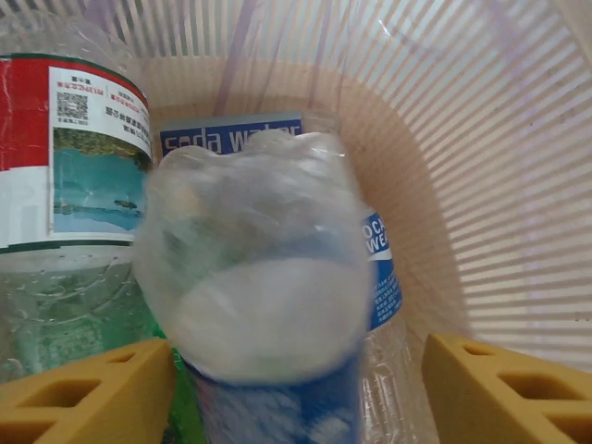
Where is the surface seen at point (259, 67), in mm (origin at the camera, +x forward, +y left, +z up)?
(187, 17, 79)

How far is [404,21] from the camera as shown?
15.1 centimetres

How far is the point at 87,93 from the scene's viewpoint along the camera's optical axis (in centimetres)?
12.3

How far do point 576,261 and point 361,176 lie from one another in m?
0.13

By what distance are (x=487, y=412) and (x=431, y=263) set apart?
128 mm

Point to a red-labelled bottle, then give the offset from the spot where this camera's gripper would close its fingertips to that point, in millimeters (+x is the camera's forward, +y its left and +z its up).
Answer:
(75, 139), offset (23, 72, 61)

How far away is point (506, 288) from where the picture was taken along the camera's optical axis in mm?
145

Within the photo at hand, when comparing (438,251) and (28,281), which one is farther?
(438,251)

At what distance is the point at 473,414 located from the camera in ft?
0.22

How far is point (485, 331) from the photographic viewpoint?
158 mm

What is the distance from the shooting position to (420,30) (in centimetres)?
15.1

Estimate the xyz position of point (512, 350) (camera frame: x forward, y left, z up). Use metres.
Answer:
(0.145, -0.090, -0.053)

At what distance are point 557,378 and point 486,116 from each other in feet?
0.36

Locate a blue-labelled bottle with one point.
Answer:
[259, 306]

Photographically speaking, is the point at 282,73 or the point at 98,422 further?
the point at 282,73

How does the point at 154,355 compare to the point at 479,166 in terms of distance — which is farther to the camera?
the point at 479,166

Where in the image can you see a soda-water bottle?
(232,134)

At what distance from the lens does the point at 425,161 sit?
0.18 meters

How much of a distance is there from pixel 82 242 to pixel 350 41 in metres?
0.14

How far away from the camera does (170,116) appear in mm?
201
